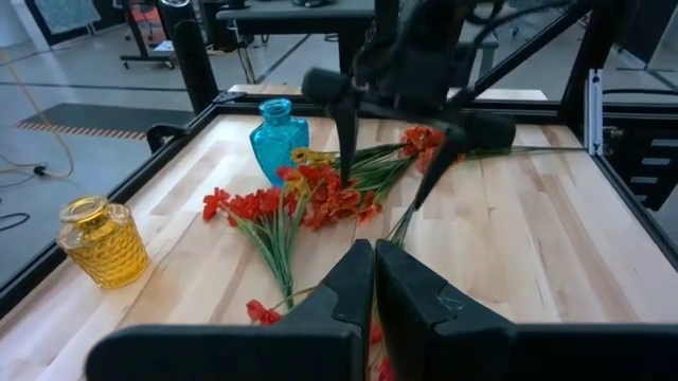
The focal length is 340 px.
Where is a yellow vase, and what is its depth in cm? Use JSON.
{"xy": [97, 237], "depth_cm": 35.7}
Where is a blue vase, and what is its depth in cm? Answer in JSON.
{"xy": [279, 137], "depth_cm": 48.3}
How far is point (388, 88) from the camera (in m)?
0.290
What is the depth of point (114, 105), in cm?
310.2
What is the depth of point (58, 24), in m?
4.551
